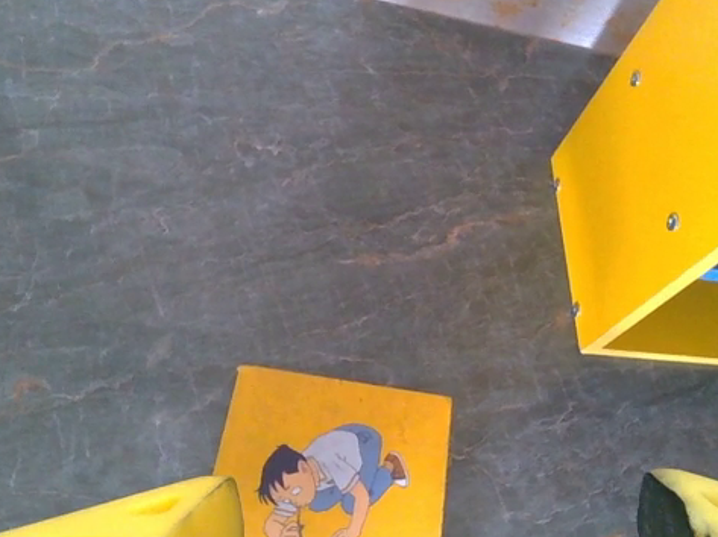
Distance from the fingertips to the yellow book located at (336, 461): 0.300 meters.
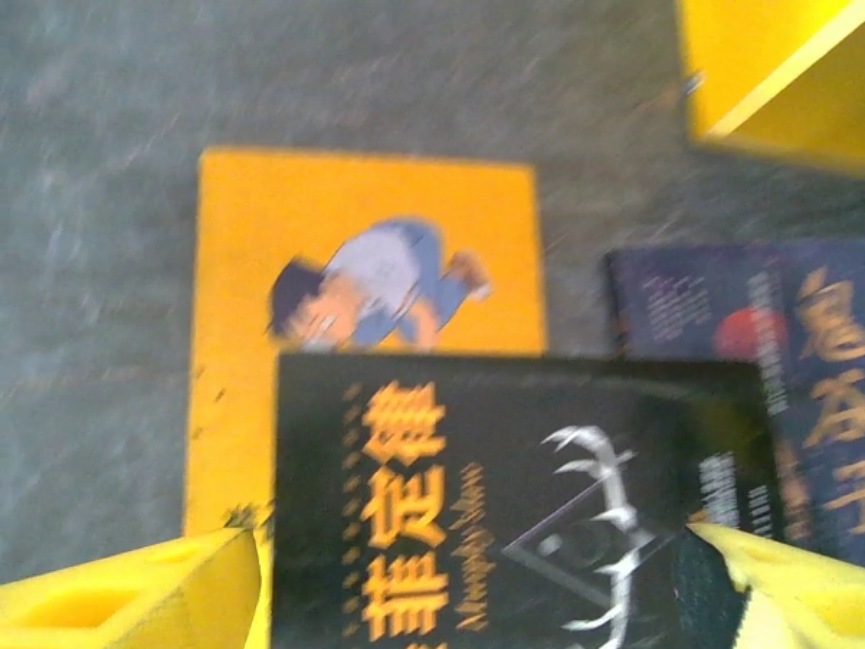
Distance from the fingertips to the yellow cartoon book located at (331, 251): 0.168 meters.
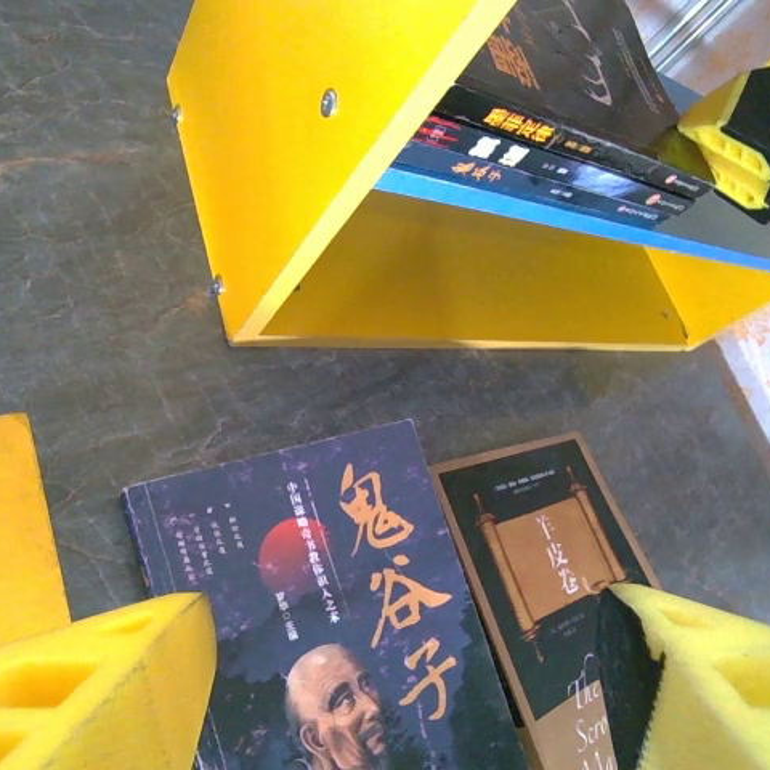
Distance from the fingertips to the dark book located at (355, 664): 0.213 meters.
